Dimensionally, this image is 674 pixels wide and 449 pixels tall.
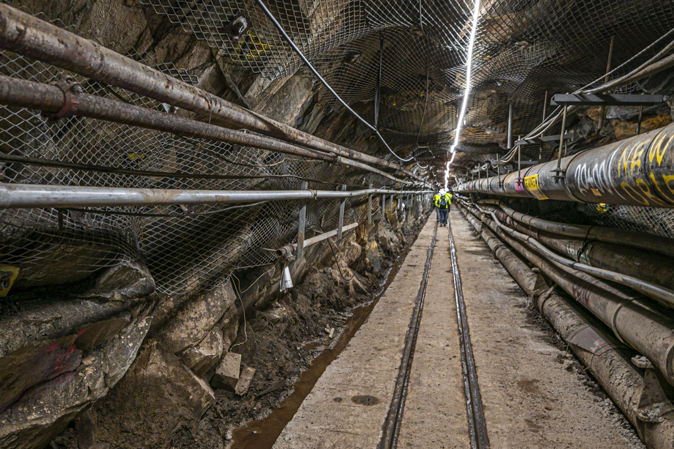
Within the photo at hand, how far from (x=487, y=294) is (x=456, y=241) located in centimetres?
821

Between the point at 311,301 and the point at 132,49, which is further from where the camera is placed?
the point at 311,301

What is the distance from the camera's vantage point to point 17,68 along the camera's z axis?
190 centimetres

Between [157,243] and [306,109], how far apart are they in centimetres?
253

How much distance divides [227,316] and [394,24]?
367cm

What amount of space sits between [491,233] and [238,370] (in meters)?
11.8

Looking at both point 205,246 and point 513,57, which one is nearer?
point 205,246

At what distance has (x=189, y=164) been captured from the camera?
3.07m

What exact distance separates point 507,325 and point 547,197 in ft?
6.90

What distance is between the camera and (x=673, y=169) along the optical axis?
193 centimetres

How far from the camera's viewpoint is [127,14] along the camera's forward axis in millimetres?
2282

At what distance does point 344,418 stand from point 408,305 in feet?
11.3

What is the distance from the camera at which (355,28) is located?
3.84m

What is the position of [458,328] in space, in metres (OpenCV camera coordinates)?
(1.75, 1.50, 5.29)

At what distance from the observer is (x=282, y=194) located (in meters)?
3.11

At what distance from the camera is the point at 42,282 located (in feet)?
7.10

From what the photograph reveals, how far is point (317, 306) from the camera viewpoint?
5.81 metres

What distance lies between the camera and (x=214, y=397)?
3.22 meters

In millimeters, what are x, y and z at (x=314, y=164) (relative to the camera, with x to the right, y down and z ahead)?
(-319, -810, 4896)

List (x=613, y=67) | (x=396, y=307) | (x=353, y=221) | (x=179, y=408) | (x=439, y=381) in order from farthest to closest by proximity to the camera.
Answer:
(x=353, y=221), (x=396, y=307), (x=613, y=67), (x=439, y=381), (x=179, y=408)

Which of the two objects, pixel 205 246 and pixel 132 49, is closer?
pixel 132 49

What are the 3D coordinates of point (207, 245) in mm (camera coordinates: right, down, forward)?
(-1261, 202, 3434)

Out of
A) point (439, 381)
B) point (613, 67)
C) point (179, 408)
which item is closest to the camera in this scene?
point (179, 408)
